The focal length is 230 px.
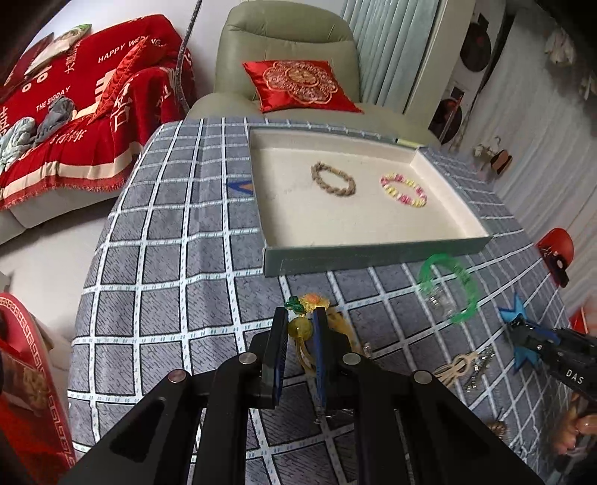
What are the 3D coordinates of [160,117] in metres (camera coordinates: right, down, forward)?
(-0.467, -0.456, 0.558)

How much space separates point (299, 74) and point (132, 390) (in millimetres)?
1044

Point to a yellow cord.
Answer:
(336, 325)

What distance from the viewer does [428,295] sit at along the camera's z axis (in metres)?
0.191

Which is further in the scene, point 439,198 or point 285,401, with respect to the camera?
point 439,198

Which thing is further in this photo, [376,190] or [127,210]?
[376,190]

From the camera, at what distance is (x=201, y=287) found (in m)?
0.157

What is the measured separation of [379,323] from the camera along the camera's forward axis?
16.6 cm

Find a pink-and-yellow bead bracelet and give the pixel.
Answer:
(403, 191)

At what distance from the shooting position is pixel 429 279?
0.188 m

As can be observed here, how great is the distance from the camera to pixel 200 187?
0.224m

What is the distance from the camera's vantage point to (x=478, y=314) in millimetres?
187

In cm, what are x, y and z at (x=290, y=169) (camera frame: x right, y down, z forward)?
(-1.3, -10.4, 26.6)

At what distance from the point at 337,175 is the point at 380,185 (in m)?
0.061

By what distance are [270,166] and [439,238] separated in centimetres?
22.3

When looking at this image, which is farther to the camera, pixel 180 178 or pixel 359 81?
pixel 359 81

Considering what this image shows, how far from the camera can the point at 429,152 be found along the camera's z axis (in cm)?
46.0

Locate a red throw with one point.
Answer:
(75, 123)

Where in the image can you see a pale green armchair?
(291, 41)

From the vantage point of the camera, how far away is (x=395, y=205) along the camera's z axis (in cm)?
26.1

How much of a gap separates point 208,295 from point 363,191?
20.7cm

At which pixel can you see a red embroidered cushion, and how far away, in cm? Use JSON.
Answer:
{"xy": [299, 86], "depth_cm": 71.1}

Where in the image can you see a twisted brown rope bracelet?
[333, 179]
